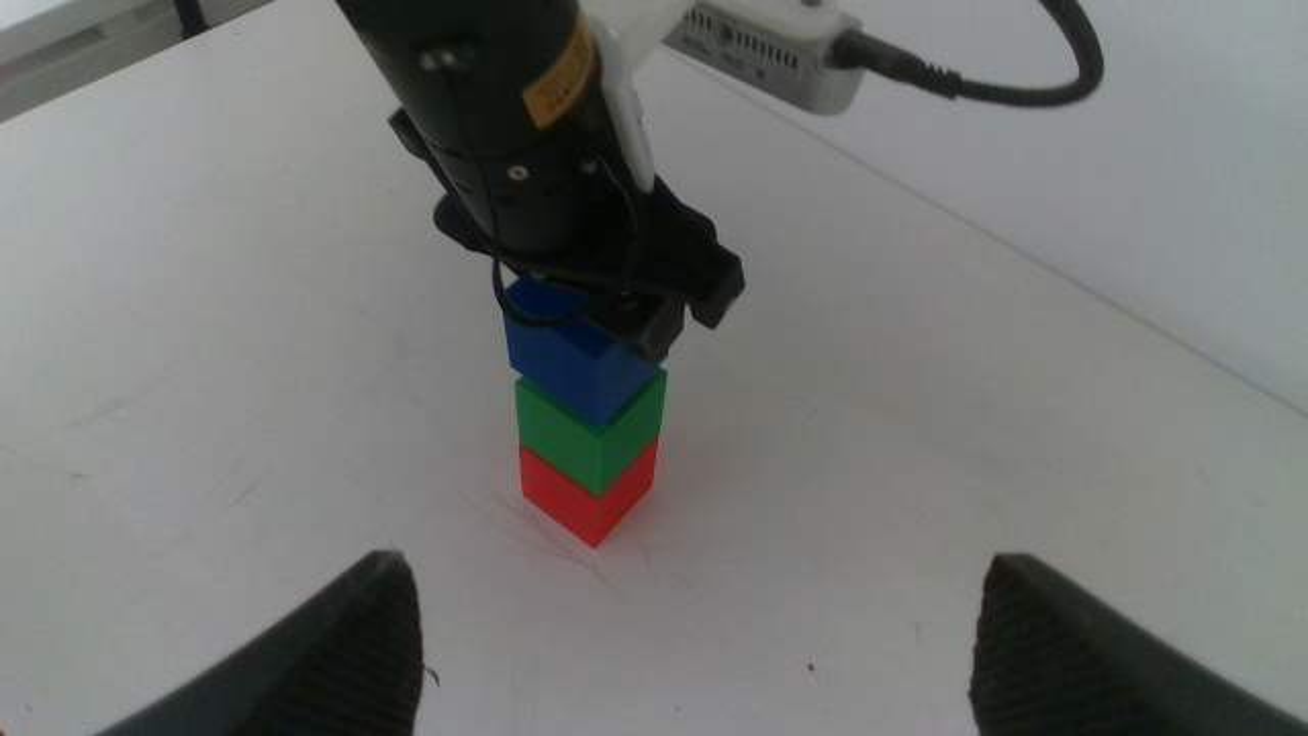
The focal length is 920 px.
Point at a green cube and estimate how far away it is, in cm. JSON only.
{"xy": [587, 450], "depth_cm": 40.5}
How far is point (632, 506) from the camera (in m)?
0.486
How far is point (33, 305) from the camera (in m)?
0.535
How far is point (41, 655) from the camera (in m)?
0.415
